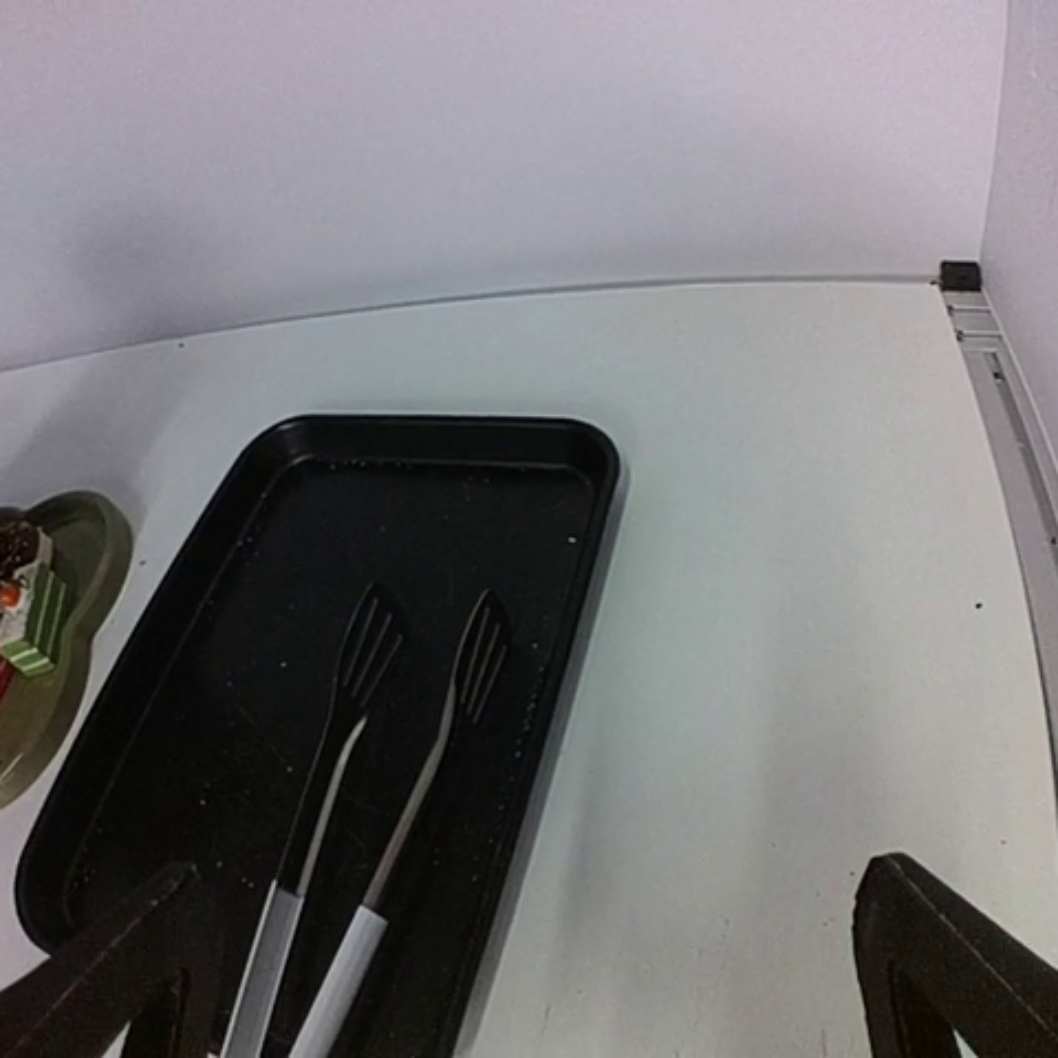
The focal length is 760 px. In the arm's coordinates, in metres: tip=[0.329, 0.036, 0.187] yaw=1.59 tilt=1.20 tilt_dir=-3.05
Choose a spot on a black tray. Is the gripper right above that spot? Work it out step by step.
Black tray: pixel (188, 761)
Going straight down, the gripper lands at: (643, 1020)
Gap right in the picture ~ -0.216 m
Gap up in the picture ~ 0.122 m
Picture right, in the arm's axes = (cos(yaw), sin(yaw)) = (cos(1.59), sin(1.59)) = (-0.019, 1.000)
Picture up, in the arm's axes = (-sin(yaw), cos(yaw)) = (-1.000, -0.019)
Move = gap right * picture right + gap up * picture up = -0.216 * (-0.019, 1.000) + 0.122 * (-1.000, -0.019) = (-0.118, -0.218) m
New position = tip + move = (0.329, 0.036) + (-0.118, -0.218) = (0.211, -0.182) m
Distance to move = sqrt((-0.118)**2 + (-0.218)**2) = 0.248 m
Lined up (within 0.02 m)? 0.248 >= 0.02, so no
